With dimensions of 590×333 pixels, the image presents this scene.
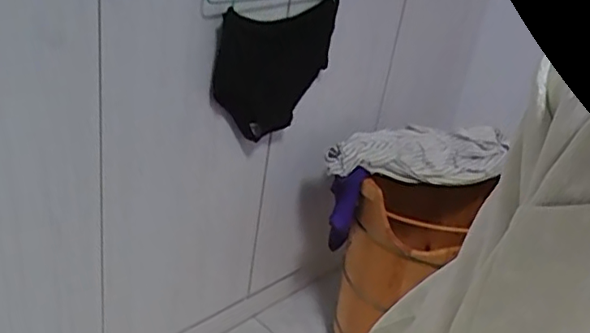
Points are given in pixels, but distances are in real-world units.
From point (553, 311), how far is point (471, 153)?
3.396 ft

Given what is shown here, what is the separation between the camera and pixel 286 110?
114.8cm

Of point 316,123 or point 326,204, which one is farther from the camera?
point 326,204

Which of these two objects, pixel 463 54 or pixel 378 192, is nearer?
pixel 378 192

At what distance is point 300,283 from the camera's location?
164.4cm

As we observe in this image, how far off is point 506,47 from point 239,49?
101.6cm

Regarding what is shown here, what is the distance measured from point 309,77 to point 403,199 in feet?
1.075

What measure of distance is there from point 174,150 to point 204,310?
543 mm

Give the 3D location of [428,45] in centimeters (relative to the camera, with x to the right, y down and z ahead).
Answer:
(32.2, -29.0, 144.0)

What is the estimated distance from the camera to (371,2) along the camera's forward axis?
1.180 meters

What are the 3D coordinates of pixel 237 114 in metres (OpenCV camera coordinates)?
(-0.100, -0.091, 1.035)

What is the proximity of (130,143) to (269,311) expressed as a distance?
85.6 cm

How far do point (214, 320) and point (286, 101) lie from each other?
0.637 metres

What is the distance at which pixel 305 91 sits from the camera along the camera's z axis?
3.811 ft

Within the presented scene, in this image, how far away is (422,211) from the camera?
130.5 centimetres

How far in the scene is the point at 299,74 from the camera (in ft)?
3.673

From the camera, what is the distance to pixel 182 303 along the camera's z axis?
4.478 feet

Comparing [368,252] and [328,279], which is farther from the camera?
[328,279]

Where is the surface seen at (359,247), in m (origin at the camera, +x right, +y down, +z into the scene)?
(0.138, 0.172, 1.279)

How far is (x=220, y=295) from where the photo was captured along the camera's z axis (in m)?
1.453

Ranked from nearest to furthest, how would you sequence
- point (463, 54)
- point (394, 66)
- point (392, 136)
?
point (392, 136) → point (394, 66) → point (463, 54)

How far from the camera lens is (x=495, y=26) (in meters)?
1.615

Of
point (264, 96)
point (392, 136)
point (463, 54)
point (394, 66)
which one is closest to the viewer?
point (264, 96)
